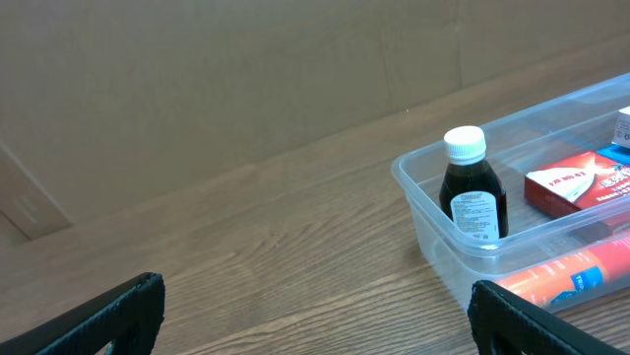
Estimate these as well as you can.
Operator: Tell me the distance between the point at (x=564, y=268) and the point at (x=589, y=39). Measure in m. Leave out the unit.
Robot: 0.644
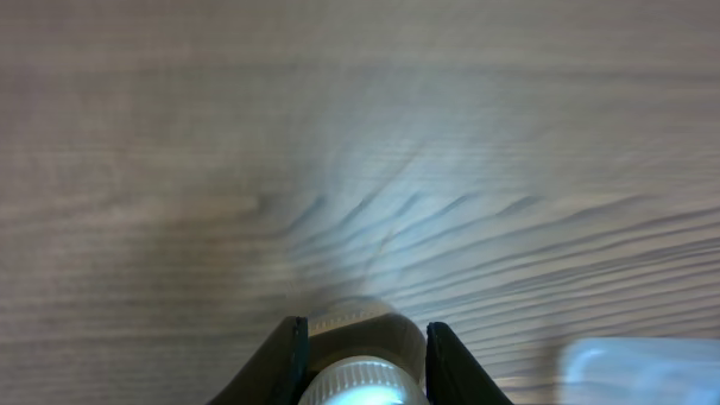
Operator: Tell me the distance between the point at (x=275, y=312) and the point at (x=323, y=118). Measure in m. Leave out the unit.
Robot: 0.120
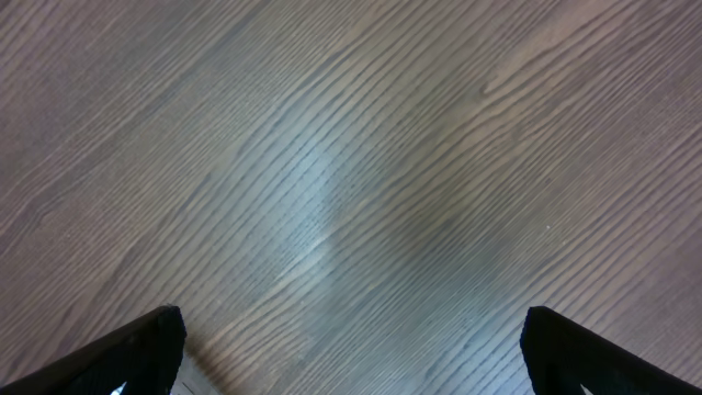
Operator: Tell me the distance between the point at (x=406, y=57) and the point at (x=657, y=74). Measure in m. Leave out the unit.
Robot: 0.237
